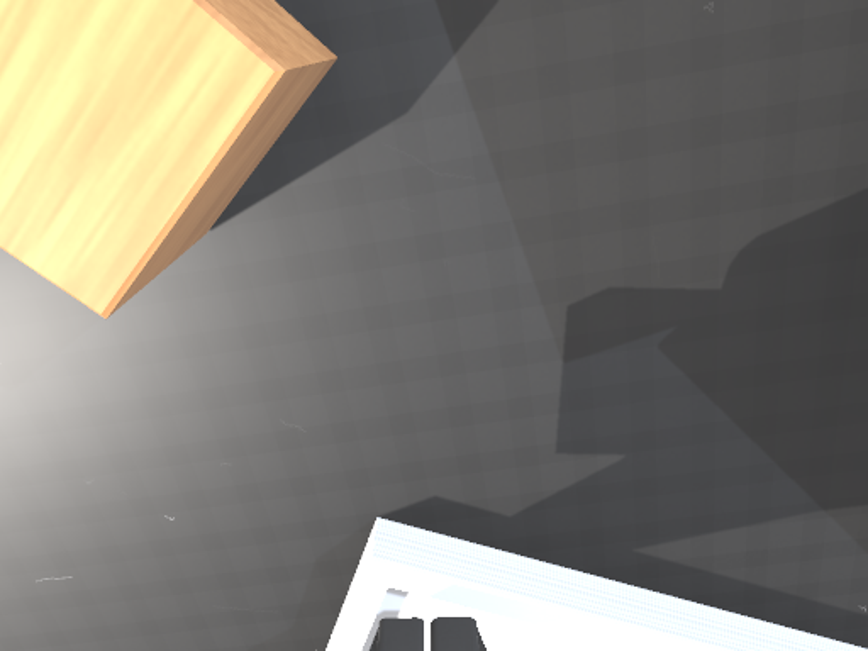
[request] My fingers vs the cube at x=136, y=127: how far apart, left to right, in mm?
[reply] Estimate: 25 millimeters to the left.
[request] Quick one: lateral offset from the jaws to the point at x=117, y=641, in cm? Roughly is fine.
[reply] Should be 6 centimeters to the left.
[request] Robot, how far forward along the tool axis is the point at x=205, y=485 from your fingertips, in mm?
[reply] That'd be 12 millimeters.
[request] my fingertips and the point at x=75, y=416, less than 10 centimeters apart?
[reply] yes
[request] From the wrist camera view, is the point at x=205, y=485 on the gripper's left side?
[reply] yes
